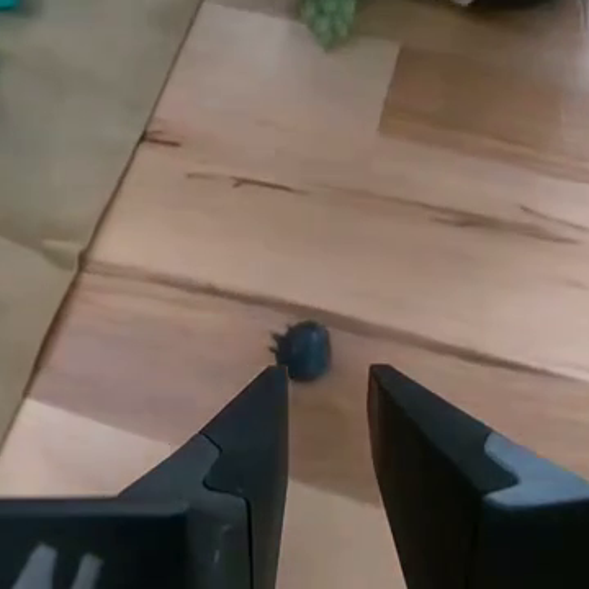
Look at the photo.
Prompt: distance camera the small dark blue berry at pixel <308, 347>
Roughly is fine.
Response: Roughly 5 inches from the viewpoint.

